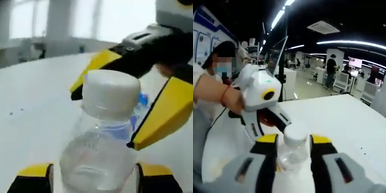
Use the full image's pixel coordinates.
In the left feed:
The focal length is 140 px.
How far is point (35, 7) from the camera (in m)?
2.697
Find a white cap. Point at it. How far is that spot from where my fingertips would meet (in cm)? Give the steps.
Where the fingertips would meet: pixel (88, 159), depth ≈ 12.4 cm
White cap: pixel (111, 89), depth ≈ 6.4 cm
Forward = object depth - fingertip depth = 6.4 - 12.4 = -6.0 cm
Right of the fingertips ≈ 1.2 cm
Down from the fingertips ≈ -5.8 cm
Total distance = √(forward² + right² + down²) = √((-6.0)² + 1.2² + (-5.8)²) = 8.4 cm
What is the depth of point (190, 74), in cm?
8.7
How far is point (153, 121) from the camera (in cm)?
7.7
